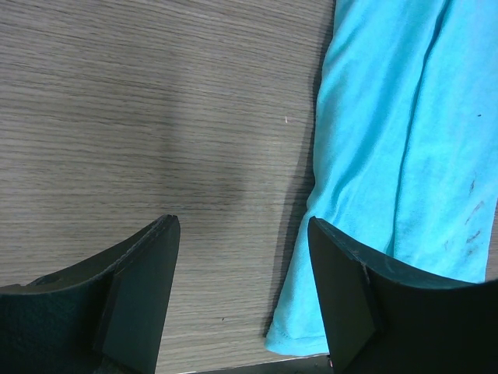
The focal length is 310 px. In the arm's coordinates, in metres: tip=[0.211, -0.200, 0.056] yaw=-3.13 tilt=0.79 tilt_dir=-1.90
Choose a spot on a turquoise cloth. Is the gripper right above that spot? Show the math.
Turquoise cloth: pixel (405, 160)
Where the gripper would land: (221, 208)
Offset right in the image: about 0.131 m
Offset up in the image: about 0.029 m
Image right, in the arm's axes = (cos(yaw), sin(yaw)) = (cos(-3.13), sin(-3.13)) = (-1.000, -0.012)
Image up, in the arm's axes = (-sin(yaw), cos(yaw)) = (0.012, -1.000)
Move = offset right * image right + offset up * image up = 0.131 * (-1.000, -0.012) + 0.029 * (0.012, -1.000) = (-0.131, -0.031) m
Goal = tip + move = (0.211, -0.200) + (-0.131, -0.031) = (0.080, -0.231) m
Distance to move = sqrt((-0.131)^2 + (-0.031)^2) = 0.135 m
Lined up (within 0.02 m)? 0.135 >= 0.02, so no
